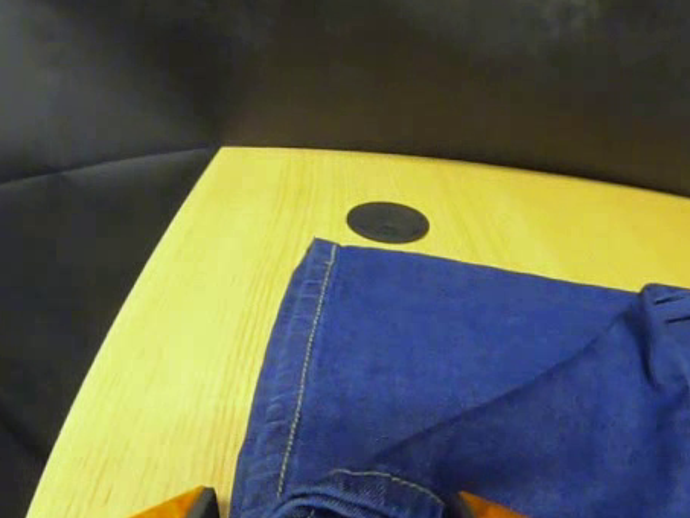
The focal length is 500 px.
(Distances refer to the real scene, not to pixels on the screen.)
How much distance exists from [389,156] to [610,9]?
25.5 centimetres

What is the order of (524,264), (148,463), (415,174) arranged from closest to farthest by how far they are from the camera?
(148,463) → (524,264) → (415,174)

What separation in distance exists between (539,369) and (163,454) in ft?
0.56

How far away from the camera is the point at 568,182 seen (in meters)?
0.43

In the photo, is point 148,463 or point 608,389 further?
point 608,389

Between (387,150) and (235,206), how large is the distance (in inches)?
6.14

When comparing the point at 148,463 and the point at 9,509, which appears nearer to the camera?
the point at 148,463

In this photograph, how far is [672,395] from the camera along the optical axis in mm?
185

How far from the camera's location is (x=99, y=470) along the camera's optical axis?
14.6 cm

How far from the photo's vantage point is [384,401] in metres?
0.19

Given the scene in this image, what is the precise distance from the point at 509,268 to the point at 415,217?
82 millimetres

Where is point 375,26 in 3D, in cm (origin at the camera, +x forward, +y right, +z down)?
(34.2, 2.4, -20.7)

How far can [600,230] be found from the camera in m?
0.35

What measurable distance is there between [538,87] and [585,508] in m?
0.36

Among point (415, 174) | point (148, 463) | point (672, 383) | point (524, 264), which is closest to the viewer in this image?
point (148, 463)

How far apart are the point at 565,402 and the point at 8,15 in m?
0.49

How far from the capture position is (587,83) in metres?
0.37

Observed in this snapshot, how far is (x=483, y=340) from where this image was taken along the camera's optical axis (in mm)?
225

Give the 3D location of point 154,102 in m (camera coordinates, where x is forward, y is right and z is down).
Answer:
(0.366, -0.156, -0.151)

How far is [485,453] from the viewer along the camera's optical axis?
0.16 metres

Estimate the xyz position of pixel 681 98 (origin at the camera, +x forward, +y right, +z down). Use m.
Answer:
(0.364, 0.320, -0.186)

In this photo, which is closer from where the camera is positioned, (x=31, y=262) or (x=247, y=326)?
(x=247, y=326)

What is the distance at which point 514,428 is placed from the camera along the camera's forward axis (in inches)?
6.90
